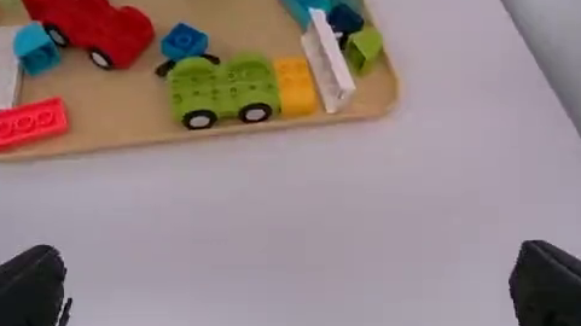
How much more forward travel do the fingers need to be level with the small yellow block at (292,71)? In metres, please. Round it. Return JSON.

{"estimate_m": 0.33}

